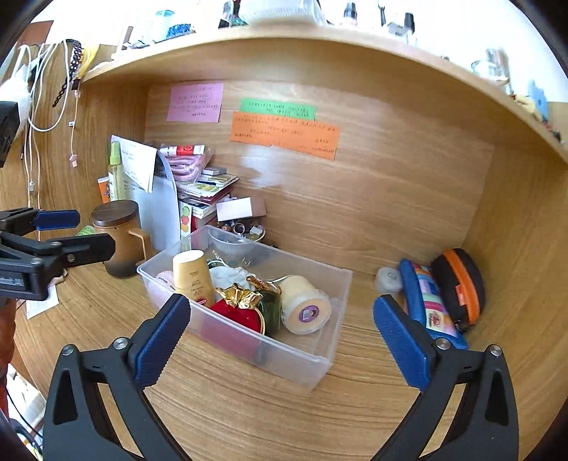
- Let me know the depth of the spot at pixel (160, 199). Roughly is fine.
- 14 inches
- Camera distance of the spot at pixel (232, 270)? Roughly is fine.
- 12 inches
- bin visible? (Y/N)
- Y
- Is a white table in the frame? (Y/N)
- N
